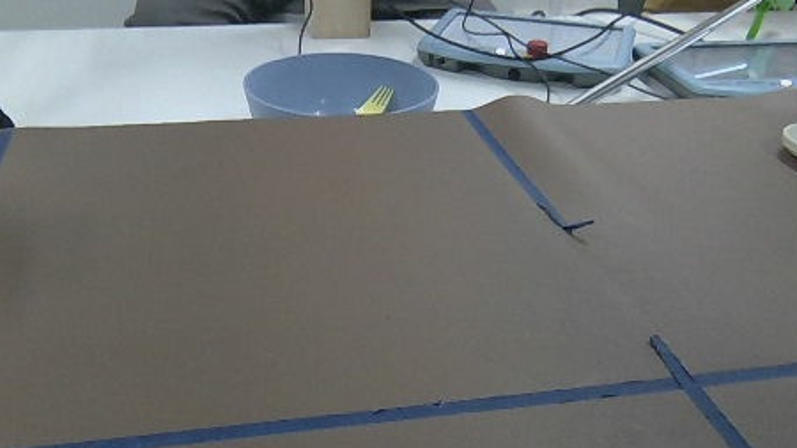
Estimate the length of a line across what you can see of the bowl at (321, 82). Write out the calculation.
Real size ~ 19.7 cm
Opposite edges: (245, 84), (436, 84)
Size in the image = 436 - 245 = 191 px
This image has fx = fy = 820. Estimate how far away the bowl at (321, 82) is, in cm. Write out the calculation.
Distance from the camera = focal length * real size / size in the image = 820 * 19.7 / 191 = 84.6 cm
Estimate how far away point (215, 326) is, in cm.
46.5
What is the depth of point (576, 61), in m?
1.12
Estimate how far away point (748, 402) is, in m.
0.42
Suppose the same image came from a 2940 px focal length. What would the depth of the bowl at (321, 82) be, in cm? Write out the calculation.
Distance from the camera = focal length * real size / size in the image = 2940 * 19.7 / 191 = 303.2 cm
